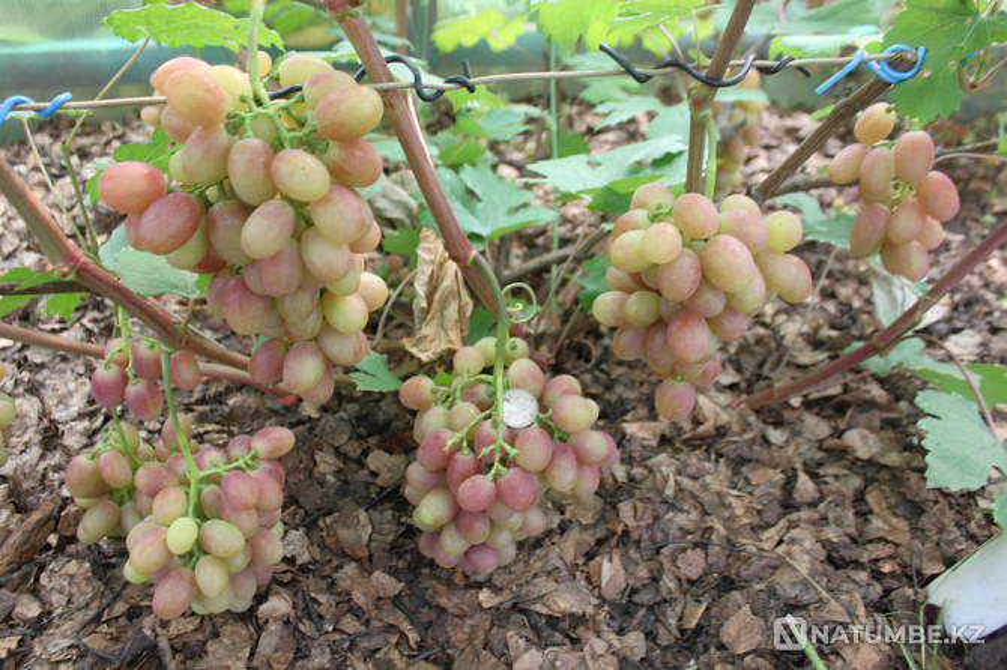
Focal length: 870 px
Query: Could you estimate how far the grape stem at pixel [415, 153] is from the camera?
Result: 0.649 m.
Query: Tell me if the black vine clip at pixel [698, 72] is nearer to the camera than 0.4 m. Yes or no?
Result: No
